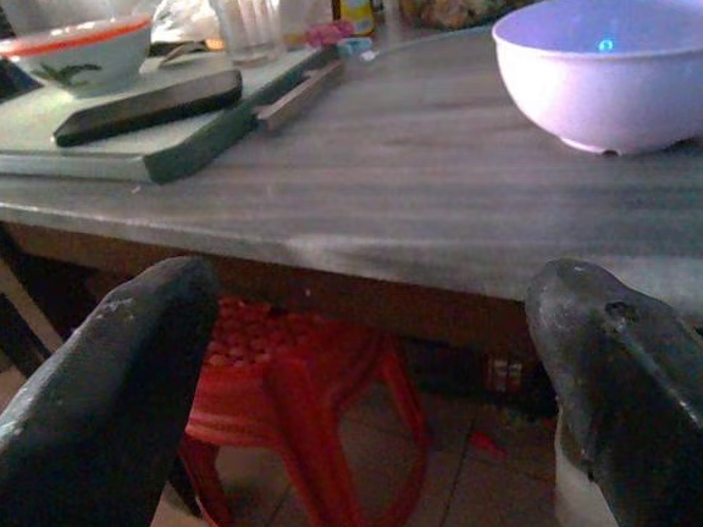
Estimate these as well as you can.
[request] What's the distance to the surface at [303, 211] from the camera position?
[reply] Roughly 25.6 cm
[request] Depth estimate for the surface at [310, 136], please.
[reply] Roughly 34.6 cm
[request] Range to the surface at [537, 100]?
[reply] Roughly 22.8 cm
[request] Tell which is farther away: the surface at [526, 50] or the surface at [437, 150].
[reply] The surface at [437, 150]
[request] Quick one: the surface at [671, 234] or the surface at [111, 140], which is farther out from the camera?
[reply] The surface at [111, 140]
